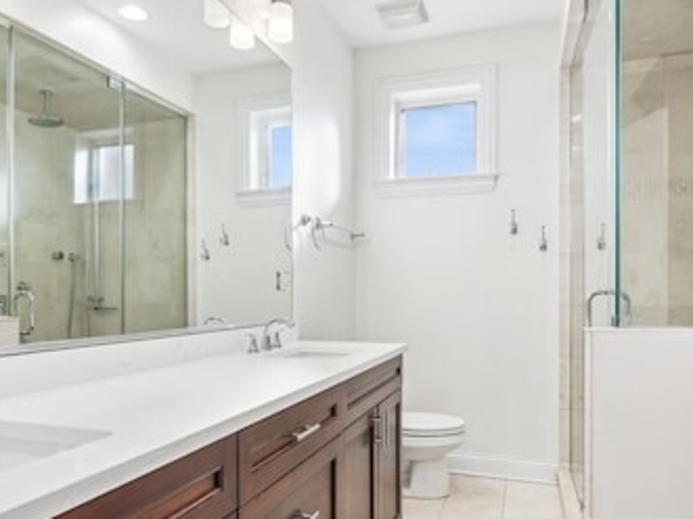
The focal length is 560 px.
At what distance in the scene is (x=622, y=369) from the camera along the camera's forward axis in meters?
1.64

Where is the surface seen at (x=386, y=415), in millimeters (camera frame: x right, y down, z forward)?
(149, 598, 2117)

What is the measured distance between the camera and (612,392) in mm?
1649

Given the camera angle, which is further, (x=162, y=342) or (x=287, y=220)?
(x=287, y=220)

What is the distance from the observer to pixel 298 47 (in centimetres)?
274

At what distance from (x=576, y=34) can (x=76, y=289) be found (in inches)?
98.8

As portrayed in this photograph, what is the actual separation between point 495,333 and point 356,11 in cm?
194

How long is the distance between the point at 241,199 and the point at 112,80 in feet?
2.43

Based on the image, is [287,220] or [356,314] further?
[356,314]

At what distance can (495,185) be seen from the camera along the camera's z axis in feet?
10.7

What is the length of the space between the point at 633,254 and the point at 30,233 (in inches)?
74.3

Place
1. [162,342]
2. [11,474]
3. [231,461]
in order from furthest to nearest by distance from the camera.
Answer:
[162,342] → [231,461] → [11,474]

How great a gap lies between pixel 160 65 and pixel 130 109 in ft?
0.77

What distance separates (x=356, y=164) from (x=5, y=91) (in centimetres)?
237

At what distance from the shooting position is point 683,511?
157 cm

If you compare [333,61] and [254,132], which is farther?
[333,61]

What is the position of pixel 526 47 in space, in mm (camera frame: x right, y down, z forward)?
(1008, -1186, 3239)

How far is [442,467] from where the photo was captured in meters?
2.91

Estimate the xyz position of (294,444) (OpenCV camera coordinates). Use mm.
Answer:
(-125, 440, 1307)

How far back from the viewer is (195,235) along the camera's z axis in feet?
6.66

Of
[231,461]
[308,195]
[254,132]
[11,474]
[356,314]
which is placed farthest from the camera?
[356,314]

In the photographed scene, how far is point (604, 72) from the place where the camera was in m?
2.11

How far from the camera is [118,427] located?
0.95 m
